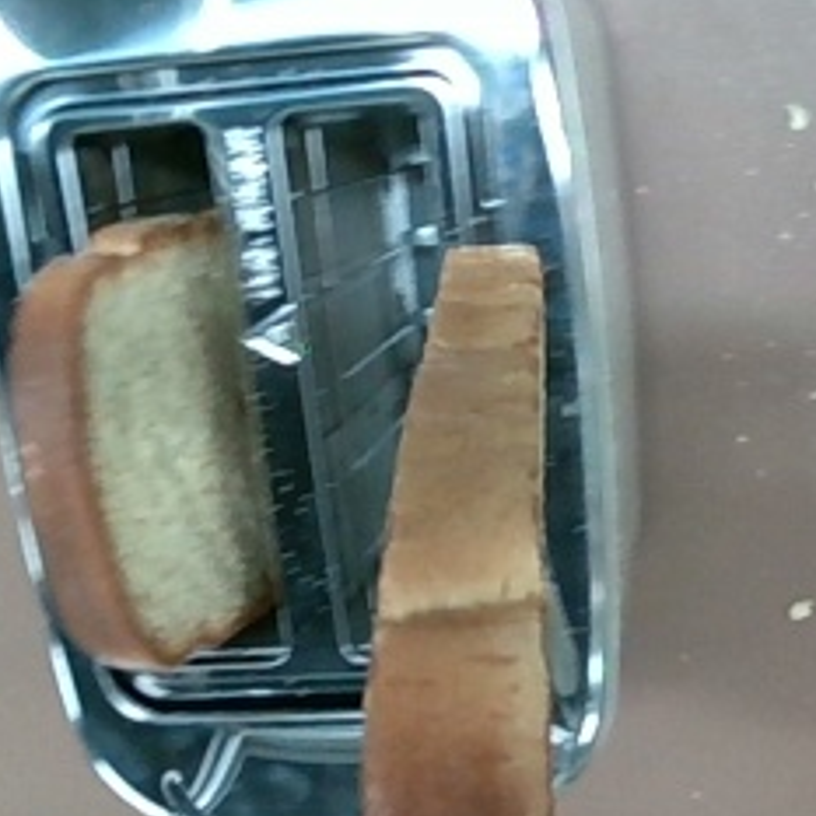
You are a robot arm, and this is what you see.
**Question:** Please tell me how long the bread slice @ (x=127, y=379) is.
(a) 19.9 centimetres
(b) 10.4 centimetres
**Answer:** b

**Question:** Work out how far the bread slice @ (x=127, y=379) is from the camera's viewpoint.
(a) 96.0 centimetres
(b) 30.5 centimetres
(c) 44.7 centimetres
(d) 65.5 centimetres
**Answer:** b

